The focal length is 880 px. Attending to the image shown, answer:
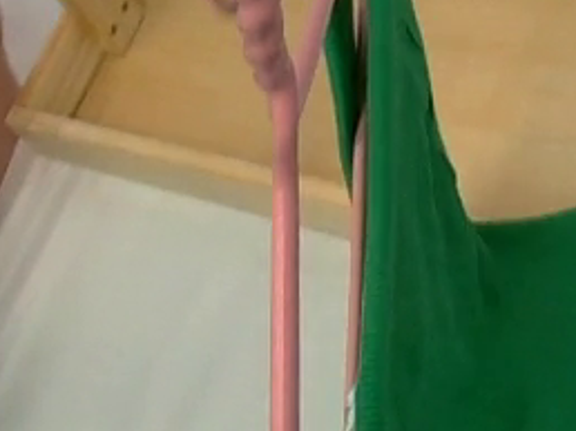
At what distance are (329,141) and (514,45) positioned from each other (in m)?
0.142

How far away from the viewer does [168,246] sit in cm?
64.4

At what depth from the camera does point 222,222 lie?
0.639 metres

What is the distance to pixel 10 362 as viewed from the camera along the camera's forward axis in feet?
2.116

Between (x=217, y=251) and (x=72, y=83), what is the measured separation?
0.646ft

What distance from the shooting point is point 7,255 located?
0.692m

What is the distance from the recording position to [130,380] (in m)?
0.604

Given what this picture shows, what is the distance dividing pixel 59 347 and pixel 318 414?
21.0 cm

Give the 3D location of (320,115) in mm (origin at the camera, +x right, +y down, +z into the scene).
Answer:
(23, -70, 645)

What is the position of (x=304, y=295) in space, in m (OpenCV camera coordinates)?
(0.011, 0.055, 0.588)

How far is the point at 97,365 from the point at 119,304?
47 millimetres

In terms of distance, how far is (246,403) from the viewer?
0.567 metres

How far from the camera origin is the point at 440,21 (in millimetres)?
648

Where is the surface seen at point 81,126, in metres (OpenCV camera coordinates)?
(-0.150, -0.063, 0.656)

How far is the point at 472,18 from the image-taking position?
0.640 m

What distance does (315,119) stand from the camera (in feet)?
2.114
